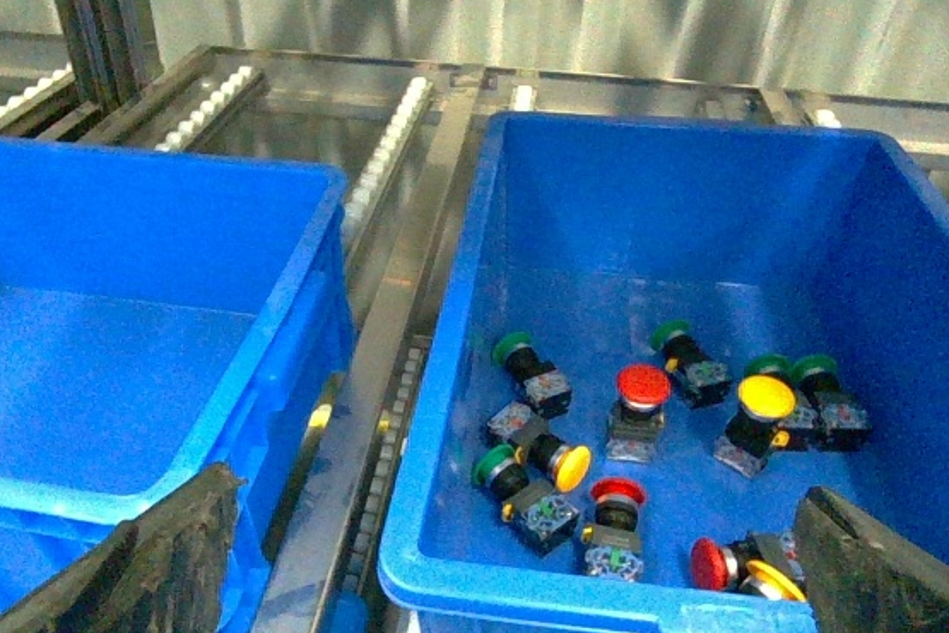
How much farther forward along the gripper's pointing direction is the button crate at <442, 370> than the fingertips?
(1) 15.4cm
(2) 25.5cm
2
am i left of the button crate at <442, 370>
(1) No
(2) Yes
1
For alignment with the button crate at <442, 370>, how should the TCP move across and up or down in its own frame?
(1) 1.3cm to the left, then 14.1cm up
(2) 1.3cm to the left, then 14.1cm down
2
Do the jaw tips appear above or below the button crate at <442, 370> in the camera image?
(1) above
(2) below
2
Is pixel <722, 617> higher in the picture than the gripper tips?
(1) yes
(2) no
2
